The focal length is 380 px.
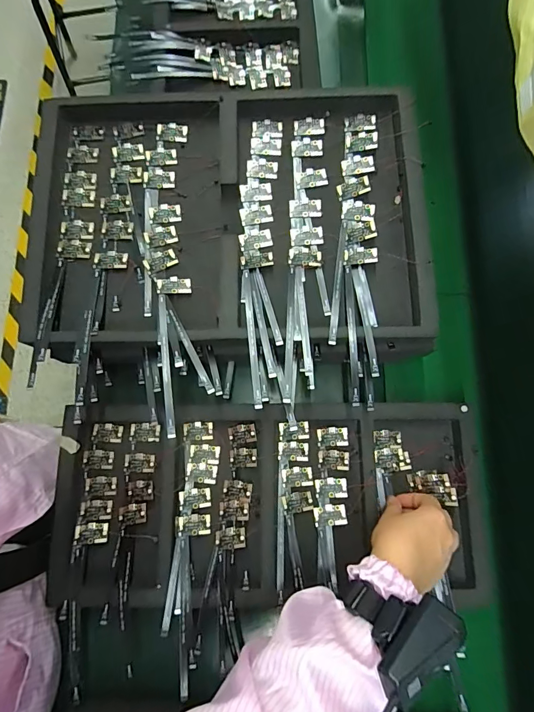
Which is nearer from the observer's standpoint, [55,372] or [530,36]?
[530,36]

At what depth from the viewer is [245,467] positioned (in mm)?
456

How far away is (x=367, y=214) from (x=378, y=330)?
14.6 centimetres

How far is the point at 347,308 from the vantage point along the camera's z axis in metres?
0.40

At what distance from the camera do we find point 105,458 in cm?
46.9

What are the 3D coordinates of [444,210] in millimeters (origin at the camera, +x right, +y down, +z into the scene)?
(222, -182, 478)

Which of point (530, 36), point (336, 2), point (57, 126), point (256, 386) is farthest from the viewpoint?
point (336, 2)

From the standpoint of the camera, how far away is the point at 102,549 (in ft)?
1.45

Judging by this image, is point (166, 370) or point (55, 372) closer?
point (166, 370)

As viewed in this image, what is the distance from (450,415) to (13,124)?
67.83 inches

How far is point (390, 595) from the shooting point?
1.002ft

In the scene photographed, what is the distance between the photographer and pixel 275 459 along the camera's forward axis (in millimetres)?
457

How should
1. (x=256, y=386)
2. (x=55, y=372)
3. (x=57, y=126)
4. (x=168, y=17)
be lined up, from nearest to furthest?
(x=256, y=386) → (x=57, y=126) → (x=168, y=17) → (x=55, y=372)

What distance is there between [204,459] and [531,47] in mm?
458

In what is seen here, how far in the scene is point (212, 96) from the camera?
456mm

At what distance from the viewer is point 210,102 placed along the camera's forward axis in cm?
45.9

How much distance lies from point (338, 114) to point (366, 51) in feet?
0.83

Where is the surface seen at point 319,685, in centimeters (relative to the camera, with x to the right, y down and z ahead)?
(3.6, 22.7, 26.4)

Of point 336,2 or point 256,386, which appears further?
point 336,2

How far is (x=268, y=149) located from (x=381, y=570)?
0.47 metres

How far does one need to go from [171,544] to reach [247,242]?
1.182 ft

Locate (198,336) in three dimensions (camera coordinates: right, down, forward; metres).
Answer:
(-0.070, -0.020, 0.395)

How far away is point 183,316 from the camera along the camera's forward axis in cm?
41.9
